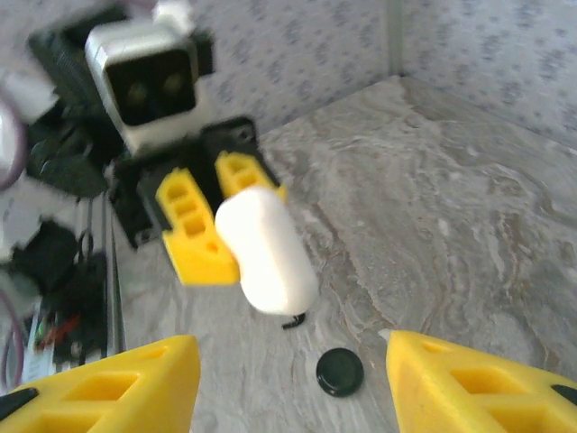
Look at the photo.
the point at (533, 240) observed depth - 17 inches
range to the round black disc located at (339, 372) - 14 inches
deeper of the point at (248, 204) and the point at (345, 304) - The point at (345, 304)
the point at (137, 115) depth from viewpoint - 7 inches
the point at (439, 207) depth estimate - 20 inches
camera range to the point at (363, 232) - 20 inches
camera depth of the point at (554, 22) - 18 inches
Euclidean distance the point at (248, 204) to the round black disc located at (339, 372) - 11 inches
